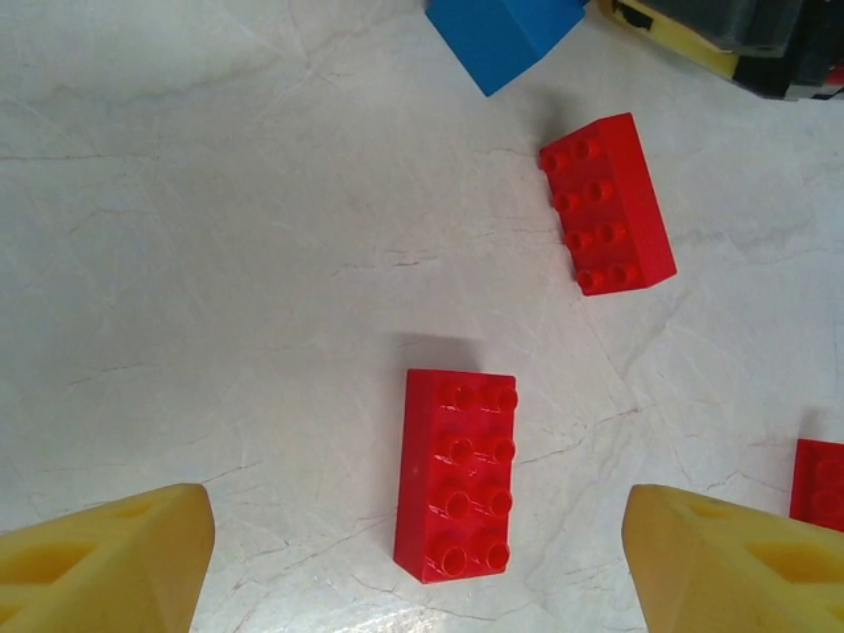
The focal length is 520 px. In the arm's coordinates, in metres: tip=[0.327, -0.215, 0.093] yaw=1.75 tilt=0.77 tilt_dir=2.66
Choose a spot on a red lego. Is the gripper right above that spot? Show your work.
Red lego: at (458, 449)
Spot straight below the gripper: (294, 463)
Offset right in the picture: about 0.044 m
Offset up in the picture: about 0.004 m
Picture right, in the arm's axes = (cos(yaw), sin(yaw)) = (cos(1.75), sin(1.75)) = (-0.178, 0.984)
Picture up, in the arm's axes = (-sin(yaw), cos(yaw)) = (-0.984, -0.178)
Move = offset right * picture right + offset up * picture up = 0.044 * (-0.178, 0.984) + 0.004 * (-0.984, -0.178) = (-0.012, 0.043) m
New position = tip + move = (0.327, -0.215) + (-0.012, 0.043) = (0.315, -0.172) m
Length of the move = sqrt((-0.012)^2 + 0.043^2) = 0.045 m
Lined up (within 0.02 m)? 0.045 >= 0.02, so no
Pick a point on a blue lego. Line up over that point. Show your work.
Blue lego: at (496, 38)
Spot straight below the gripper: (294, 463)
Offset right in the picture: about 0.058 m
Offset up in the picture: about 0.140 m
Picture right, in the arm's axes = (cos(yaw), sin(yaw)) = (cos(1.75), sin(1.75)) = (-0.178, 0.984)
Picture up, in the arm's axes = (-sin(yaw), cos(yaw)) = (-0.984, -0.178)
Move = offset right * picture right + offset up * picture up = 0.058 * (-0.178, 0.984) + 0.140 * (-0.984, -0.178) = (-0.148, 0.032) m
New position = tip + move = (0.327, -0.215) + (-0.148, 0.032) = (0.179, -0.183) m
Length of the move = sqrt((-0.148)^2 + 0.032^2) = 0.151 m
Already lined up (within 0.02 m)? 0.151 >= 0.02, so no
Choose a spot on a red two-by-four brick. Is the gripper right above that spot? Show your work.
Red two-by-four brick: at (819, 462)
Spot straight below the gripper: (294, 463)
Offset right in the picture: about 0.284 m
Offset up in the picture: about -0.020 m
Picture right, in the arm's axes = (cos(yaw), sin(yaw)) = (cos(1.75), sin(1.75)) = (-0.178, 0.984)
Picture up, in the arm's axes = (-sin(yaw), cos(yaw)) = (-0.984, -0.178)
Move = offset right * picture right + offset up * picture up = 0.284 * (-0.178, 0.984) + (-0.020) * (-0.984, -0.178) = (-0.031, 0.283) m
New position = tip + move = (0.327, -0.215) + (-0.031, 0.283) = (0.296, 0.068) m
Length of the move = sqrt((-0.031)^2 + 0.283^2) = 0.285 m
Lined up (within 0.02 m)? 0.285 >= 0.02, so no
